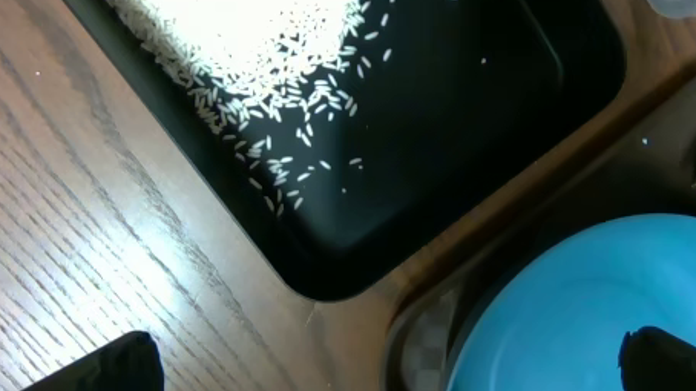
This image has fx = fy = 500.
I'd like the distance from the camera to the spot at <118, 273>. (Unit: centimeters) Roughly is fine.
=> About 24 centimeters.
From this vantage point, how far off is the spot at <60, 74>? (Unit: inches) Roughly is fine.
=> About 9 inches.
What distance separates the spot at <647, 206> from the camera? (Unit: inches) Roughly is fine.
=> About 11 inches.
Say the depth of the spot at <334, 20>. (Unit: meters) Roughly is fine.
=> About 0.24 meters.
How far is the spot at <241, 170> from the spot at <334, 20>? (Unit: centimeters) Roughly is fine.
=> About 8 centimeters.
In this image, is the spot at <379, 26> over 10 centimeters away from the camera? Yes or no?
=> Yes.
